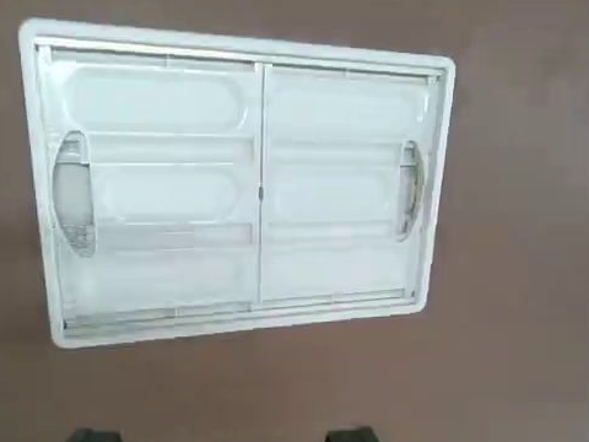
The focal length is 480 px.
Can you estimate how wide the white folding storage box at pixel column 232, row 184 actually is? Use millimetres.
278mm
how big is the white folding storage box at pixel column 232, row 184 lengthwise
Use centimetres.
41.4cm
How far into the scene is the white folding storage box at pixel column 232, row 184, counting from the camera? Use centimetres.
46.4cm
